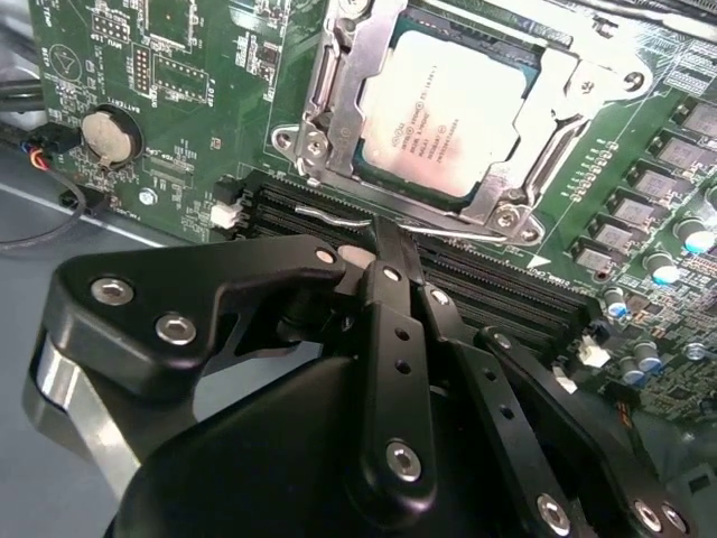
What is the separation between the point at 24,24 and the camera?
173 mm

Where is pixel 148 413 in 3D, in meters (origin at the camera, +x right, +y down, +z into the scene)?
(-0.033, 0.023, 0.069)

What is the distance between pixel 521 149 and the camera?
13.8cm

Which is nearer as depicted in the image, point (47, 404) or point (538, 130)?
point (47, 404)

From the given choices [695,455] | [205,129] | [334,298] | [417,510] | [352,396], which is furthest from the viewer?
[695,455]

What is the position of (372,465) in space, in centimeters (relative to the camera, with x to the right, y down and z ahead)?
(0.2, 2.8, 6.2)

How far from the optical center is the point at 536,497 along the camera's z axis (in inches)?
2.69

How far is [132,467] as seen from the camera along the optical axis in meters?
0.063

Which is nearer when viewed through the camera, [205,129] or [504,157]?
[504,157]

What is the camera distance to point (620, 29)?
119 mm

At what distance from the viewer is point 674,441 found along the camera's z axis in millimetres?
195

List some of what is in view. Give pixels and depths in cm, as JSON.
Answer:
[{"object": "cpu", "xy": [443, 105], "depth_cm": 13.4}, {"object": "motherboard", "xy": [168, 67], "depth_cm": 15.4}, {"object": "dark metal-framed socket", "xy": [335, 67], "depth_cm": 13.6}]

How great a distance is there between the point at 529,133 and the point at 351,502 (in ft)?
0.381

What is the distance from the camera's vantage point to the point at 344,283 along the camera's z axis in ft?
0.398

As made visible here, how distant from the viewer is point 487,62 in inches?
4.91

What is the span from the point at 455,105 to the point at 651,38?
54mm

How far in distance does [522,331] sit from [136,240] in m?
0.171

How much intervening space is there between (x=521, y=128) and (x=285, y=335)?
0.093 meters
